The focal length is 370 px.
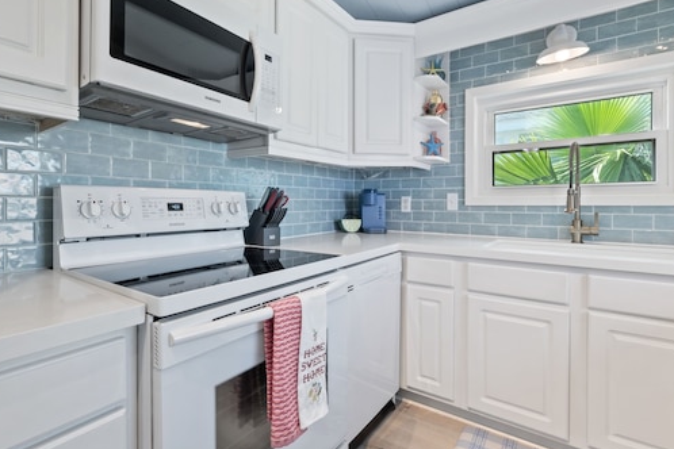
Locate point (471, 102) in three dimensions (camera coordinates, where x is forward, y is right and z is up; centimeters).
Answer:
(251, 87, 81)

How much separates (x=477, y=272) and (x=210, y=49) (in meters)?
1.57

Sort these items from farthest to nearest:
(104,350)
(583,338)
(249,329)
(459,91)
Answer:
(459,91) → (583,338) → (249,329) → (104,350)

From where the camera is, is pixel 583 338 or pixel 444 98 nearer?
pixel 583 338

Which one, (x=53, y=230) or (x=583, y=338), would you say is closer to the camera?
(x=53, y=230)

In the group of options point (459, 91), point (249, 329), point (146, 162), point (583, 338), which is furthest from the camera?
point (459, 91)

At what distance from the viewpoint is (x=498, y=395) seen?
1939 millimetres

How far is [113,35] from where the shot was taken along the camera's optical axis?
985 millimetres

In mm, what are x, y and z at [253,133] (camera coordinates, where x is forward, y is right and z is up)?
(1623, -376, 410)

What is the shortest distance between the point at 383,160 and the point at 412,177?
0.42 metres

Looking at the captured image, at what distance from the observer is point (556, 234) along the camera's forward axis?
7.55 feet

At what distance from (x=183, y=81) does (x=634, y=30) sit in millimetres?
2285

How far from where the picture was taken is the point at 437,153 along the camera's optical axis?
2.52m

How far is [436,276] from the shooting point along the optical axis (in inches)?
80.5

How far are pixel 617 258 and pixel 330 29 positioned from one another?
178 centimetres

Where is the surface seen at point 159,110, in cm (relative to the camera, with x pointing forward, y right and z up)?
(122, -62, 39)

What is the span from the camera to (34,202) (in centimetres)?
115

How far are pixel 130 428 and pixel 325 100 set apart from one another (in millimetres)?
1745

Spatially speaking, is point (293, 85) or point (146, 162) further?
point (293, 85)

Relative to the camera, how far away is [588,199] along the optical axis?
2.22 metres

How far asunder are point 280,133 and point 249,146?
163mm

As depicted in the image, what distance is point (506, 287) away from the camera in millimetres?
1874

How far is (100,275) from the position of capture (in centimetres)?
109
